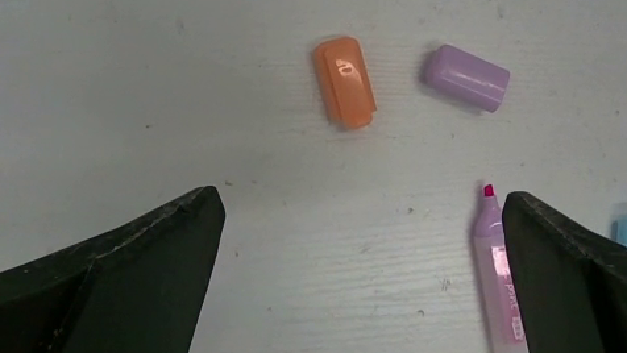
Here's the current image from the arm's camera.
Operator: Distance from the end of the fingers to the pink highlighter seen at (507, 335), please.
Robot: 6.6 in.
Operator: Distance the end effector must still advance to draw level with the orange cap seen at (340, 65)?
Robot: 4.2 in.
Operator: Need the left-right offset of the purple cap seen at (457, 73) wrt the fingertips.
Robot: 1.8 in right.
Operator: what's the side-to-side gap from the fingers to the orange cap seen at (340, 65)
Robot: 0.6 in left.
